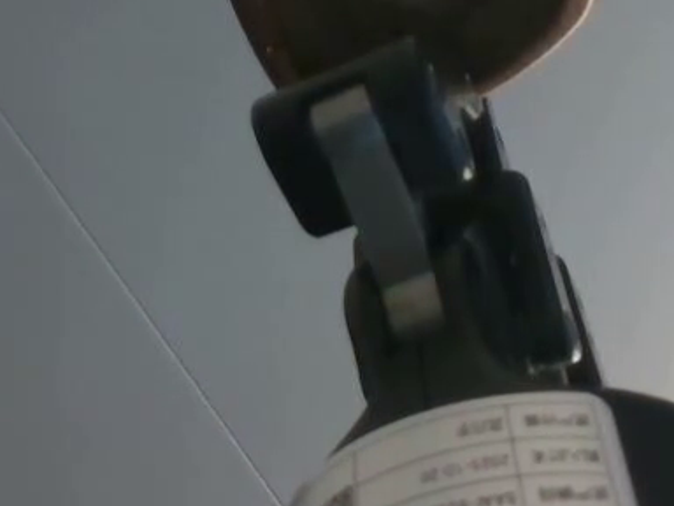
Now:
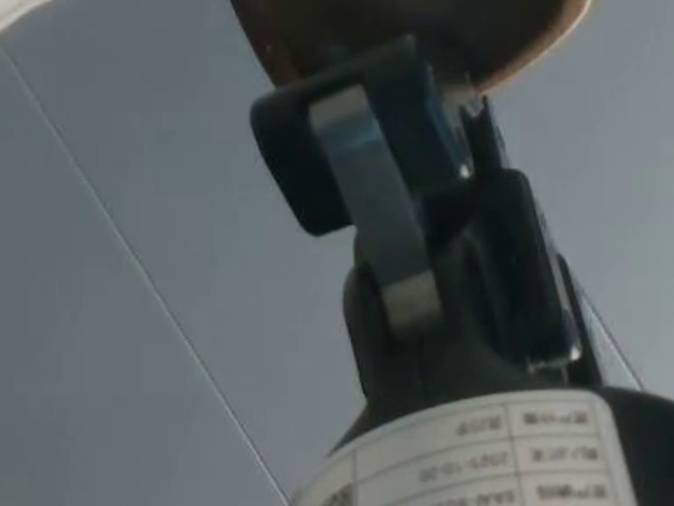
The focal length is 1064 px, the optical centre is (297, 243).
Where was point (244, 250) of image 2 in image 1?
[126, 120]
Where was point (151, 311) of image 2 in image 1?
[36, 185]
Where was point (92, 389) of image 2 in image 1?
out of view
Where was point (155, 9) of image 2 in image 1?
out of view
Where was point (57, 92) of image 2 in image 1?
out of view
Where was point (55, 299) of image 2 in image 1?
out of view
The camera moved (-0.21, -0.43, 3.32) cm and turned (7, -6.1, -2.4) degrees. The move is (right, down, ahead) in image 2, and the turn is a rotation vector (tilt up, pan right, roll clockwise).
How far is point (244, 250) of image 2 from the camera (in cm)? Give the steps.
In image 1: (126, 120)
Lens distortion: small
With the camera's turn undone = (126, 120) rotated by (-7, 6.1, 2.4) degrees = (244, 247)
Disparity in y = 247 - 250 = -3 px, too small to triangulate
Depth ≈ 127.2 cm
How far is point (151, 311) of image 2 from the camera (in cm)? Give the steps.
In image 1: (36, 185)
Lens distortion: small
With the camera's turn undone = (36, 185) rotated by (-7, 6.1, 2.4) degrees = (153, 307)
Disparity in y = 307 - 311 = -4 px, too small to triangulate
Depth ≈ 130.6 cm
